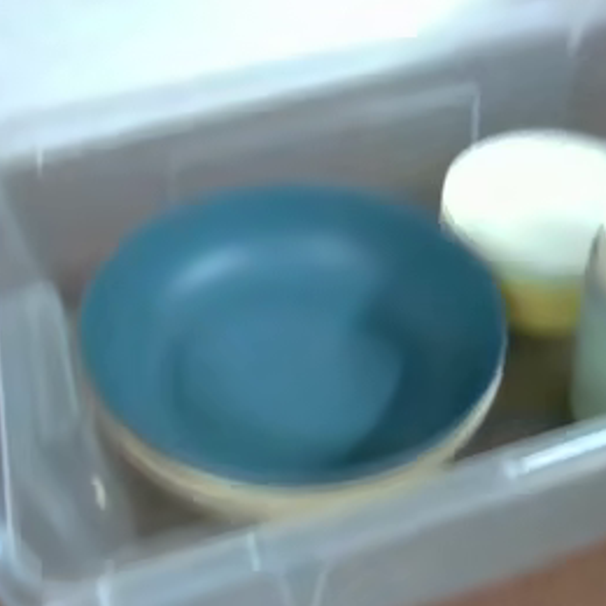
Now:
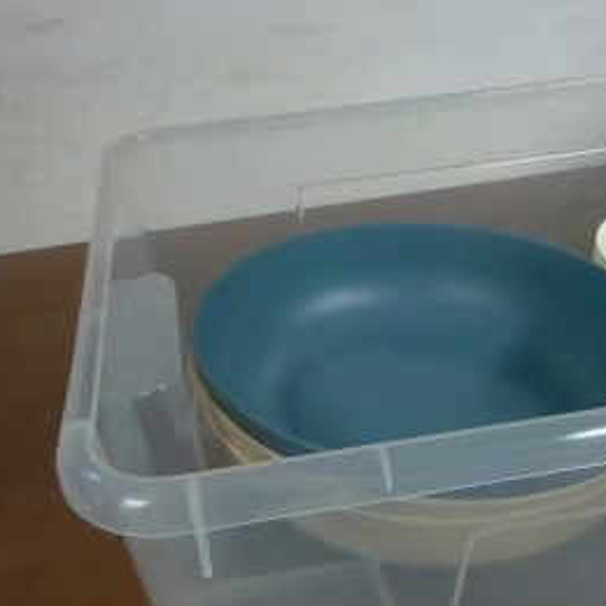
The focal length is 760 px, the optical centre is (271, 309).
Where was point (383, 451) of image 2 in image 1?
[253, 545]
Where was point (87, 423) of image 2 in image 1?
[7, 530]
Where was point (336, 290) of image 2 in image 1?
[209, 256]
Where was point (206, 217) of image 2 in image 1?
[76, 194]
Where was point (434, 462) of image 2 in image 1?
[293, 544]
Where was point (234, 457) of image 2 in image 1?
[130, 459]
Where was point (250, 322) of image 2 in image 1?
[131, 306]
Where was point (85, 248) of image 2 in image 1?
out of view
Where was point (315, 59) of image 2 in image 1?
out of view
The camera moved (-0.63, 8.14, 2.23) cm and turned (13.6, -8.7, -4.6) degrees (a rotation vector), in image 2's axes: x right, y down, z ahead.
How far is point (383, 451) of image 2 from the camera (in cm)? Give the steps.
Same point in image 1: (253, 545)
Lens distortion: small
With the camera's turn undone = (253, 545) rotated by (-13.6, 8.7, 4.6) degrees = (345, 768)
Parallax in y = 768 - 451 = 317 px
Pixels from centre = 768 - 309 = 459 px
Depth = (focal length * move down - pixels from centre * move ahead) / parallax = (760 * 8.14 - 459 * 2.23) / 317 = (6186.4 - 1023.57) / 317 = 5162.83 / 317 = 16.3 cm
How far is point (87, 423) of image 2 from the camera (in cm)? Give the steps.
Same point in image 1: (7, 530)
Lens distortion: small
With the camera's turn undone = (7, 530) rotated by (-13.6, 8.7, 4.6) degrees = (87, 710)
Parallax in y = 710 - 423 = 287 px
Pixels from centre = 710 - 309 = 401 px
Depth = (focal length * move down - pixels from centre * move ahead) / parallax = (760 * 8.14 - 401 * 2.23) / 287 = (6186.4 - 894.23) / 287 = 5292.17 / 287 = 18.4 cm
